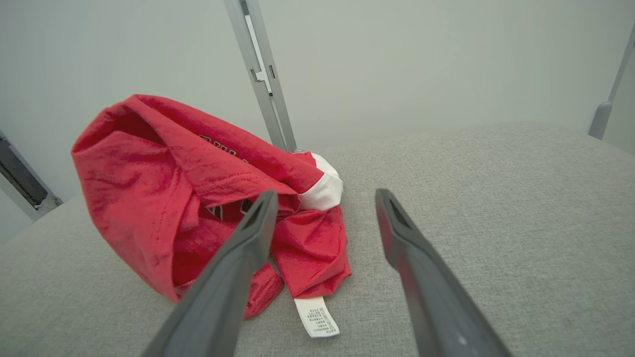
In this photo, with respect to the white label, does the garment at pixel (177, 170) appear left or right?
left

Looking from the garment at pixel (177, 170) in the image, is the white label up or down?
down

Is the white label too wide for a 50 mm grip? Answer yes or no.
no

